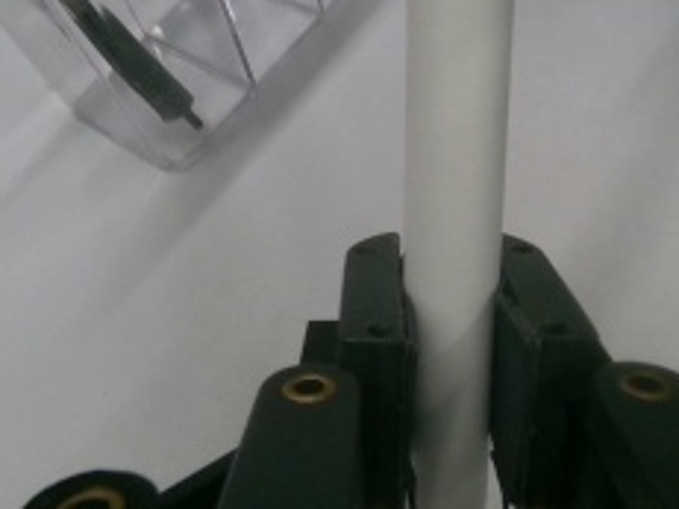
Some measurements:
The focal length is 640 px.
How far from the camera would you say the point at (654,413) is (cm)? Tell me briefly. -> That's 6.3 cm.
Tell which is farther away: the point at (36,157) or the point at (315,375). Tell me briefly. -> I'd go with the point at (36,157).
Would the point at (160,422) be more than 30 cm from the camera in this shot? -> No
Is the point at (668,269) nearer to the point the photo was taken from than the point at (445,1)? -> No
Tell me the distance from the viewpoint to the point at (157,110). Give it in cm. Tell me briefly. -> Approximately 20.8 cm.
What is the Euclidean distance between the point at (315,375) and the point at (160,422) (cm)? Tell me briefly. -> 12.6 cm
